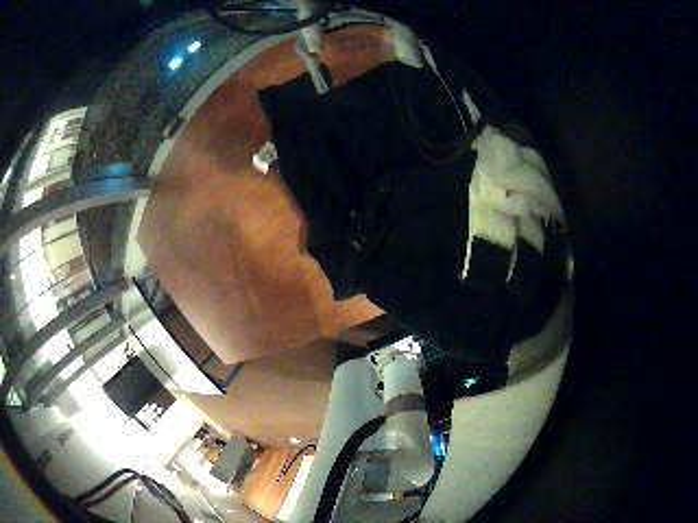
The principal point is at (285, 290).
### Estimate the camera's range to the spot at pixel (193, 426). Round it.
About 4.86 m.

### Checking: how far is the spot at pixel (367, 325) from my camera right now? Round it.
Its depth is about 1.10 m.

### Quick one: depth of the spot at pixel (391, 412)? Round it.
Around 0.24 m.

